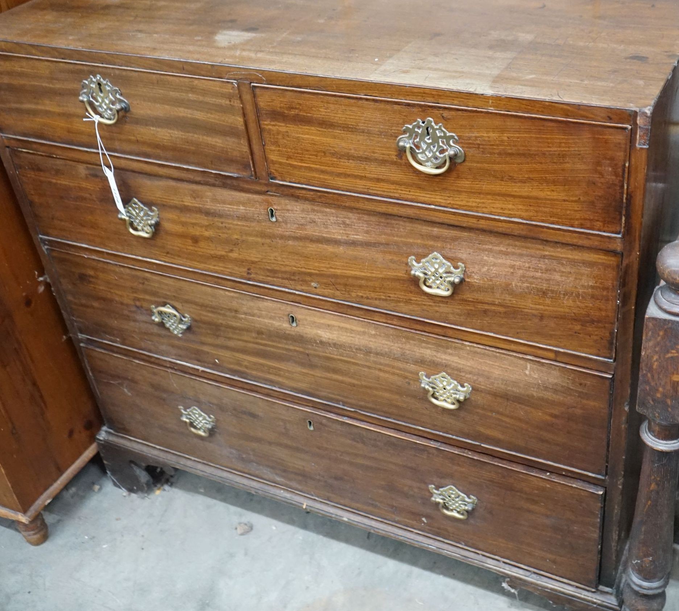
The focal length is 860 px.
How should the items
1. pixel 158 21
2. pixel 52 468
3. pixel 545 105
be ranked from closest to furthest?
pixel 545 105, pixel 158 21, pixel 52 468

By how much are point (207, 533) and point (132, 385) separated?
1.24 ft

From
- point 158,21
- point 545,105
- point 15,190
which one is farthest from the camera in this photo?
point 15,190

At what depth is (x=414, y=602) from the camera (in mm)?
1691

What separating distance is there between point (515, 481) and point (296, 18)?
812 mm

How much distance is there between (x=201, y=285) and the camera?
1.48 metres

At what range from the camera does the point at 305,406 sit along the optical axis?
1552 millimetres

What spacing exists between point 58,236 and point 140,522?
0.71 meters

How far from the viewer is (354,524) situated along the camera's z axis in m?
1.67

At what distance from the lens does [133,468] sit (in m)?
1.95

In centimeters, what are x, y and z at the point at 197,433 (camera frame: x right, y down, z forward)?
(-29, 26, 175)

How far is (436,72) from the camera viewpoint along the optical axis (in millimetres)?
1074

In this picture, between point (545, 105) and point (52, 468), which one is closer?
point (545, 105)

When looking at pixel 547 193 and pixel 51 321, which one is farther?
pixel 51 321

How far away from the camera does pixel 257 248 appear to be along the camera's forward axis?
1366mm

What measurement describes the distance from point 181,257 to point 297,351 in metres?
0.25

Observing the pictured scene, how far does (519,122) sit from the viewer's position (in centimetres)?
102

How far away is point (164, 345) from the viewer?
164cm

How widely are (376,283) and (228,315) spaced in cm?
33

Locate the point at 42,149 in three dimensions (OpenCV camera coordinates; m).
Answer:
(-0.50, -0.26, 1.45)

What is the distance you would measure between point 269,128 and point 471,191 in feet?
0.99

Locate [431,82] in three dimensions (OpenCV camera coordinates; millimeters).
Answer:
(114, -275, 1050)

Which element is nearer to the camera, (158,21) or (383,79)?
(383,79)
